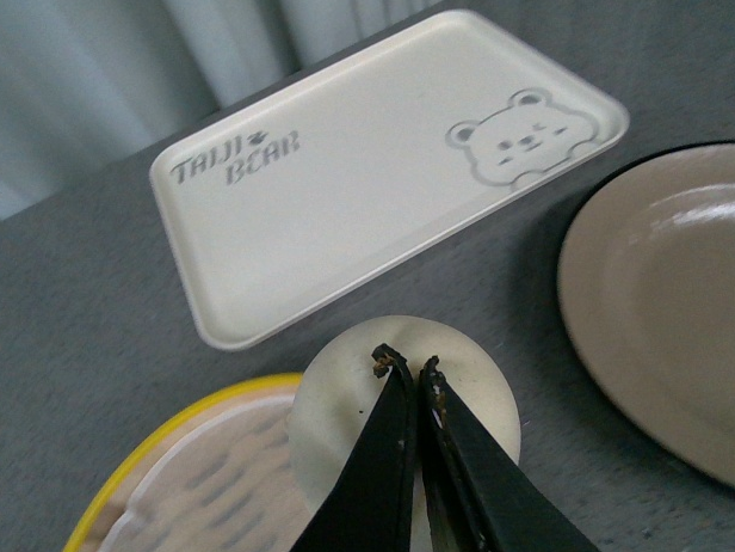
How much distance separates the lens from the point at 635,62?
44.1cm

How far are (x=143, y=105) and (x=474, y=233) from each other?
375 millimetres

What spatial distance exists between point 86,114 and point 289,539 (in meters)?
0.459

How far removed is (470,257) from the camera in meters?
0.355

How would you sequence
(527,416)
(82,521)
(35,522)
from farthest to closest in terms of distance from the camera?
(35,522)
(527,416)
(82,521)

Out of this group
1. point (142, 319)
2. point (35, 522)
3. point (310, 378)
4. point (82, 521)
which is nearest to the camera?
point (310, 378)

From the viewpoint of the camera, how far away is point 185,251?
1.352 ft

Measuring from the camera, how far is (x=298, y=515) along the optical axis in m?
0.249

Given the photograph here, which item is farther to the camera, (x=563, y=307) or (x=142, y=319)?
(x=142, y=319)

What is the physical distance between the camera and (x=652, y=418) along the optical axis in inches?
9.05

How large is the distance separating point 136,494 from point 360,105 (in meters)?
0.395

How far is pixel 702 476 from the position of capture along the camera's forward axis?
0.697 ft

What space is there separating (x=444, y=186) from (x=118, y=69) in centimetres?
33.9

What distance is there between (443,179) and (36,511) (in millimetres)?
383

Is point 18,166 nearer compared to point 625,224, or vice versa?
point 625,224

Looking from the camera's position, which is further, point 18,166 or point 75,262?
point 18,166

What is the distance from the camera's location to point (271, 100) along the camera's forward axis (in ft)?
1.692

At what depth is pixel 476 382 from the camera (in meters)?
0.110

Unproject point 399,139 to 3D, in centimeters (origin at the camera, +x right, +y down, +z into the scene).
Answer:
(3.0, -12.8, 44.8)

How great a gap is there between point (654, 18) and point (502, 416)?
525mm

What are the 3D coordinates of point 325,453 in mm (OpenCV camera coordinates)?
(-9, 39, 105)

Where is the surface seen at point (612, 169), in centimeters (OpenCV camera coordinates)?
(19.3, -8.4, 37.5)

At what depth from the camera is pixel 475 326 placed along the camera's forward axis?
0.323m
